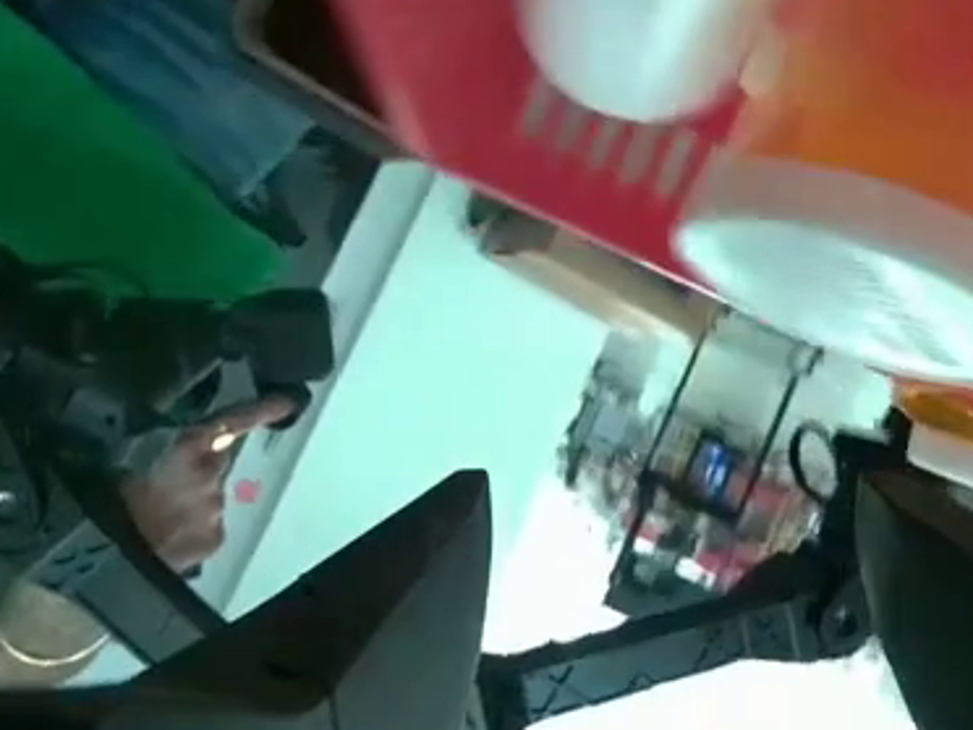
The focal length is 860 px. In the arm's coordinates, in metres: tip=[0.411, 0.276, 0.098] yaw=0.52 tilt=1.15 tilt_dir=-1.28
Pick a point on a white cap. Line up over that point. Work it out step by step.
White cap: pixel (848, 260)
Going straight down, the gripper lands at: (783, 312)
Error right in the image ~ 0.001 m
Error up in the image ~ 0.026 m
Image right, in the arm's axes = (cos(yaw), sin(yaw)) = (cos(0.52), sin(0.52)) = (0.868, 0.497)
Image up, in the arm's axes = (-sin(yaw), cos(yaw)) = (-0.497, 0.868)
Move = error right * image right + error up * image up = 0.001 * (0.868, 0.497) + 0.026 * (-0.497, 0.868) = (-0.012, 0.023) m
Goal = tip + move = (0.411, 0.276) + (-0.012, 0.023) = (0.399, 0.299) m
Distance to move = sqrt((-0.012)**2 + 0.023**2) = 0.026 m
Lined up to begin with (within 0.02 m)? 0.026 >= 0.02, so no
